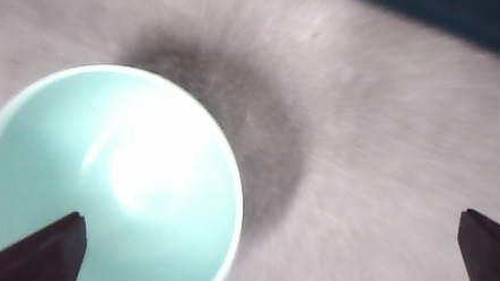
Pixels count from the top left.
gripper tip distance to the teal bowl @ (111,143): 154 mm.
